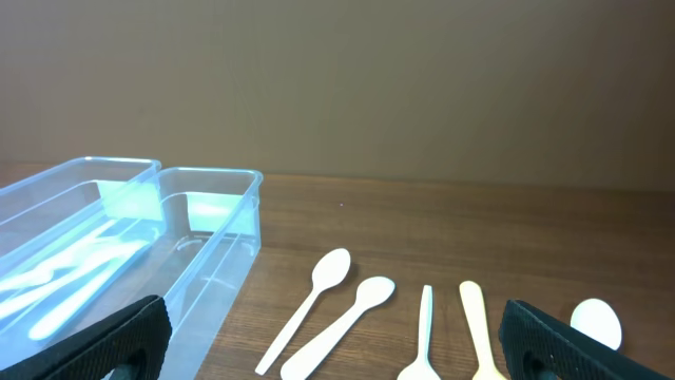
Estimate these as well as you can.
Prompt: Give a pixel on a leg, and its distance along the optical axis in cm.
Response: I can't answer that: there isn't a leg in the photo.

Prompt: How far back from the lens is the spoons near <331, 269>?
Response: 38.3cm.

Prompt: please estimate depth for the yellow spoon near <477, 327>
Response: 32.0cm.

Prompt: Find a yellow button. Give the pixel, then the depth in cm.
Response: The camera can't see the yellow button from here.

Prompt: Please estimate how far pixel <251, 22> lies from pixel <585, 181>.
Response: 62.4cm.

